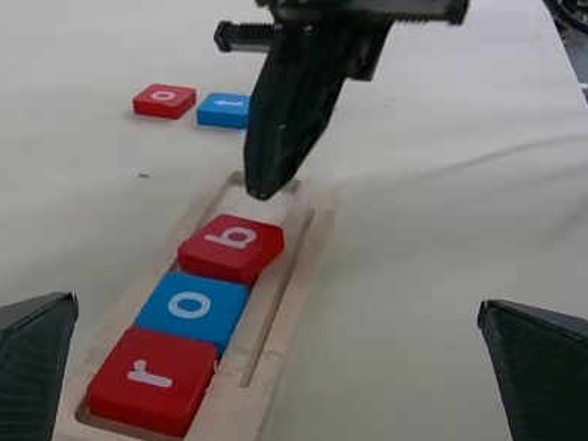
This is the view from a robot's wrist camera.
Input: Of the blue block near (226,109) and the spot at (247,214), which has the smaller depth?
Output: spot at (247,214)
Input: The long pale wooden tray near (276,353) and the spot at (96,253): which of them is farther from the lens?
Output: spot at (96,253)
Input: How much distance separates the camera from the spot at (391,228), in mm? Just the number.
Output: 282
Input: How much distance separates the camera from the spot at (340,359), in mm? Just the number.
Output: 206
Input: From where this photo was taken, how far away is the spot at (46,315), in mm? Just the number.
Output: 83
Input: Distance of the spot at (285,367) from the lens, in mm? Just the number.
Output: 203
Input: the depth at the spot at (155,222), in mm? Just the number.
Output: 274
